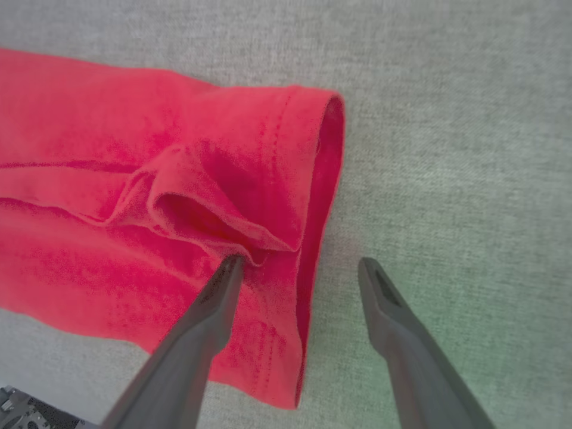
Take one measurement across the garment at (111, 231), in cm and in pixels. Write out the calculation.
Actual span ≈ 12.0 cm
Edges: (98, 336), (132, 68)
Span in the image = √((132 − 98)² + (336 − 68)²) = 270 px
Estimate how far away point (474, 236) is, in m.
0.099
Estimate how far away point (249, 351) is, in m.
0.115
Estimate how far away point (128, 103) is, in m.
0.116
